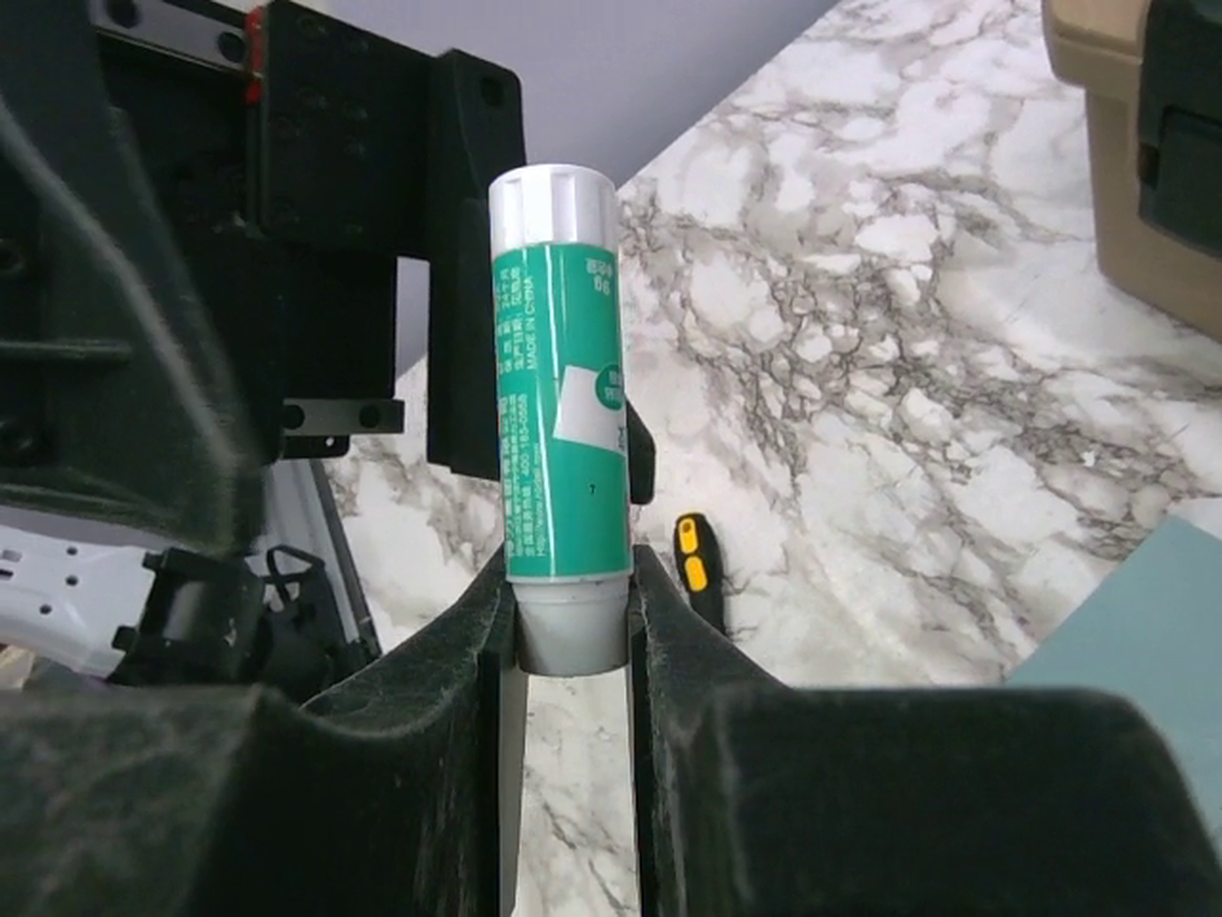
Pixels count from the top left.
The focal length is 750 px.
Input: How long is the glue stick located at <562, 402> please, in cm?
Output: Around 7.2 cm long.
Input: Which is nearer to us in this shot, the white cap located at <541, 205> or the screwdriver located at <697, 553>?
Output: The white cap is closer.
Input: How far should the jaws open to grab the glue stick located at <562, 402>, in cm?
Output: I'd estimate 1.8 cm.
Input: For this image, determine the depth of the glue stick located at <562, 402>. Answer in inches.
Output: 4.1 in or so.
